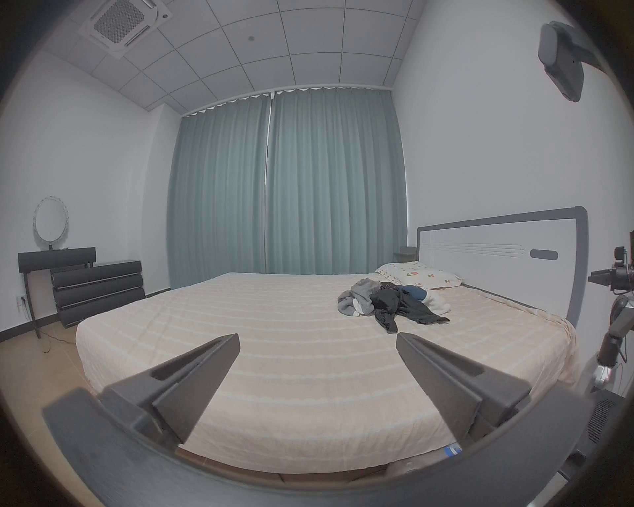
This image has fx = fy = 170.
Prompt: Distance between the surface at (448,224) and the surface at (196,167) please
Response: About 119.8 inches

Prompt: What's the distance from my viewpoint to the surface at (196,167)?
Response: About 78.2 inches

Prompt: From the camera's point of view, is the surface at (326,299) more than 22 inches away? Return a boolean.
Response: True

Prompt: the camera and the surface at (183,161) more than 40 inches apart? Return a boolean.
Response: True

Prompt: Can you estimate how far the surface at (366,324) is from the surface at (183,161)?
Response: About 121.4 inches

Prompt: depth from camera for the surface at (369,290)
Response: About 29.7 inches

Prompt: Depth reading at the surface at (448,224)?
Response: About 43.0 inches

